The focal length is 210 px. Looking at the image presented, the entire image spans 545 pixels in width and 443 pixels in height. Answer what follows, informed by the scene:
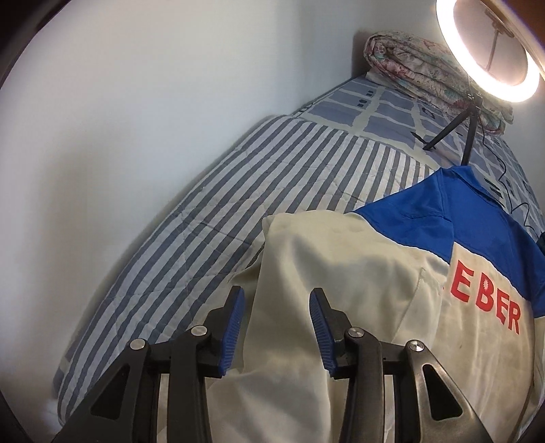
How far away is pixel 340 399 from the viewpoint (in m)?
0.125

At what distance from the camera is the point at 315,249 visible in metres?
0.169

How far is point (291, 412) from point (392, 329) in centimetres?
9.8

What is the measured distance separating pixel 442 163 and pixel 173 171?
54.1 cm

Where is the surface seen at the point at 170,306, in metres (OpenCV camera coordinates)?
(-0.111, 0.076, 0.200)

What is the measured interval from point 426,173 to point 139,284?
491 mm

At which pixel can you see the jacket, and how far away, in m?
[358, 273], 0.155 m

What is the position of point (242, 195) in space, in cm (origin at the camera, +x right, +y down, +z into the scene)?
(-4.1, -5.7, 28.0)

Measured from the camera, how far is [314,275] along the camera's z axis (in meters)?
0.165

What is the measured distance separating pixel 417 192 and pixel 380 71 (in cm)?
77.0

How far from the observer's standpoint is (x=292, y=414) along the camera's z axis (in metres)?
0.113

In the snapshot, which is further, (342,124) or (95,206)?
(342,124)

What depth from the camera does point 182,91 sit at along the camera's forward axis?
0.700 feet

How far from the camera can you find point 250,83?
30.8 centimetres

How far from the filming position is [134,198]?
9.28 inches

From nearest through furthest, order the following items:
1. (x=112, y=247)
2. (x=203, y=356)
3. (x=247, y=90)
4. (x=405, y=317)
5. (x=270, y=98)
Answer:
(x=203, y=356)
(x=405, y=317)
(x=112, y=247)
(x=247, y=90)
(x=270, y=98)

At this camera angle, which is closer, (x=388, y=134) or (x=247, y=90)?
(x=247, y=90)

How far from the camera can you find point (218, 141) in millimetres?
326
